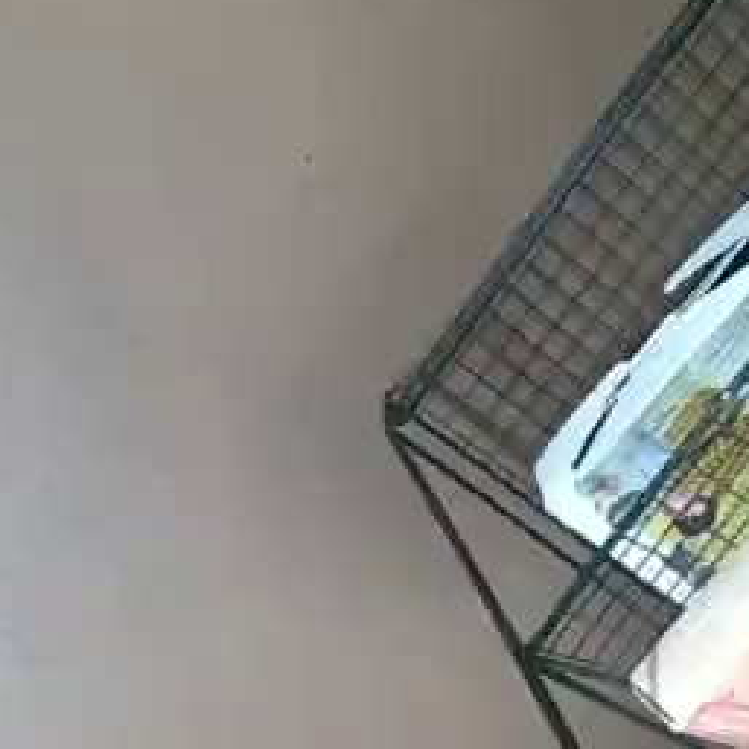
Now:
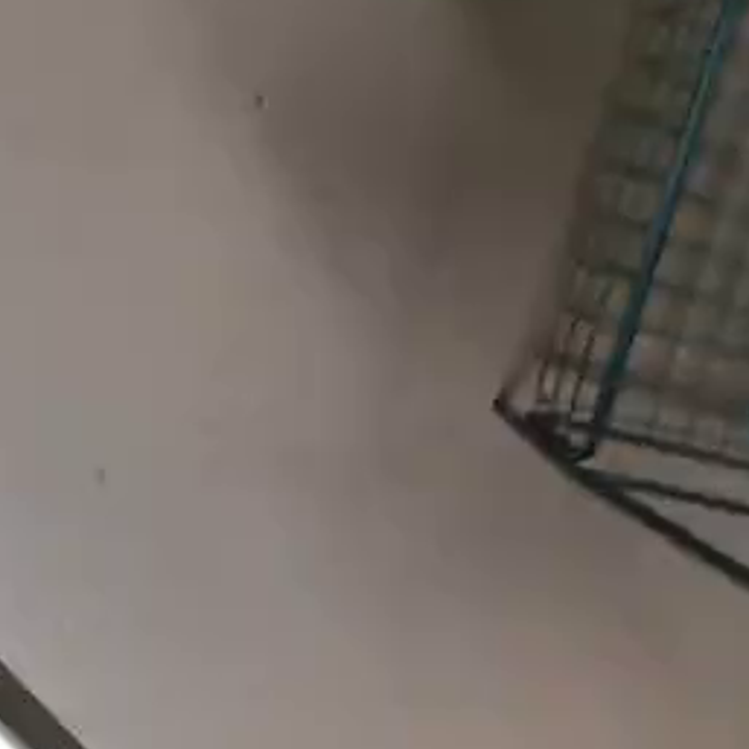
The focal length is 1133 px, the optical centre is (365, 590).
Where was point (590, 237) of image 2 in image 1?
[474, 315]
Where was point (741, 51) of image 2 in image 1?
[599, 243]
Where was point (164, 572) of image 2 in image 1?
[144, 413]
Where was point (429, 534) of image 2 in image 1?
[314, 460]
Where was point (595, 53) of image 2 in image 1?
[512, 210]
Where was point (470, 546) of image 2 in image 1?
[337, 478]
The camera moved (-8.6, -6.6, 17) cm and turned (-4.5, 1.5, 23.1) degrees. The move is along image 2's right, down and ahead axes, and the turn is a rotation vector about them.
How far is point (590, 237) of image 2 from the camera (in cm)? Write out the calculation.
Match in image 1: (474, 315)
Lens distortion: small
Corrected for the turn = (474, 315) rotated by (4.5, -1.5, -23.1) degrees = (310, 206)
Parallax in x = 310 - 590 = -280 px
Pixels from centre = 310 - 365 = -55 px
Depth = (focal length * move right - pixels from centre * move ahead) / parallax = (1133 * (-8.6) - (-55) * 17) / (-280) = (-9743.8 - (-935)) / (-280) = -8808.8 / (-280) = 31.5 cm
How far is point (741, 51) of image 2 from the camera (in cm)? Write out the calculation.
Match in image 1: (599, 243)
Lens distortion: small
Corrected for the turn = (599, 243) rotated by (4.5, -1.5, -23.1) degrees = (399, 86)
Parallax in x = 399 - 741 = -342 px
Pixels from centre = 399 - 365 = 34 px
Depth = (focal length * move right - pixels from centre * move ahead) / parallax = (1133 * (-8.6) - 34 * 17) / (-342) = (-9743.8 - 578) / (-342) = -10321.8 / (-342) = 30.2 cm
